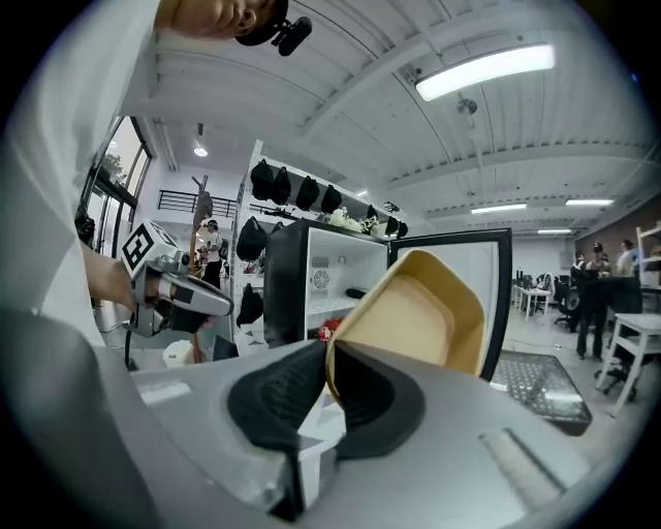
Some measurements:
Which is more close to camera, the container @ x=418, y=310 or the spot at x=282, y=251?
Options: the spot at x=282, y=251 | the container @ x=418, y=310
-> the container @ x=418, y=310
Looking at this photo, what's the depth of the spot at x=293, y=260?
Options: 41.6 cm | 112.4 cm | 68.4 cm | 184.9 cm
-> 41.6 cm
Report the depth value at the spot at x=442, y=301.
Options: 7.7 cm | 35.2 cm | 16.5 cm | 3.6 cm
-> 16.5 cm
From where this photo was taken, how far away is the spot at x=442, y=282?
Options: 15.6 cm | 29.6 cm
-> 15.6 cm
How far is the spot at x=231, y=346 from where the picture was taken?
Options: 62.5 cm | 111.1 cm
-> 62.5 cm
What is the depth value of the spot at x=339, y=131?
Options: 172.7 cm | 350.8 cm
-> 172.7 cm
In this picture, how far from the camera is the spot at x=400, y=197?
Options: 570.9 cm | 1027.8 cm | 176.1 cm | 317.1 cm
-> 317.1 cm
